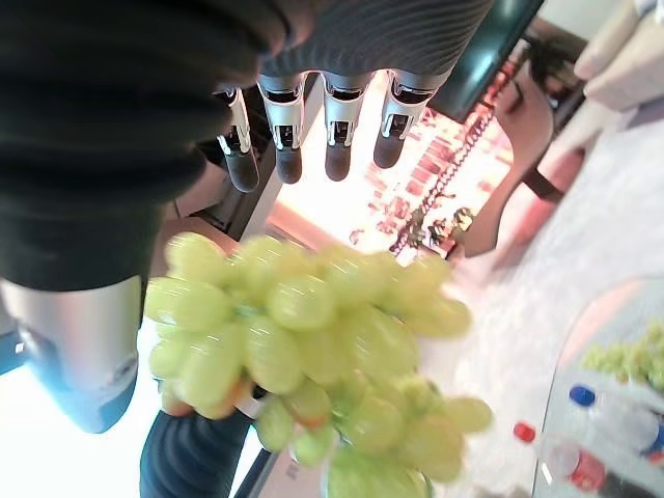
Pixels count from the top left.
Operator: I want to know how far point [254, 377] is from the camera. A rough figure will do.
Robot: 0.13 m
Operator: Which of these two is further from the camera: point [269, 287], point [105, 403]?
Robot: point [269, 287]
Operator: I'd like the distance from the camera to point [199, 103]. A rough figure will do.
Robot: 0.05 m
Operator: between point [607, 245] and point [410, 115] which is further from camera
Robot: point [607, 245]
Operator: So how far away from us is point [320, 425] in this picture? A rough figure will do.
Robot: 0.15 m
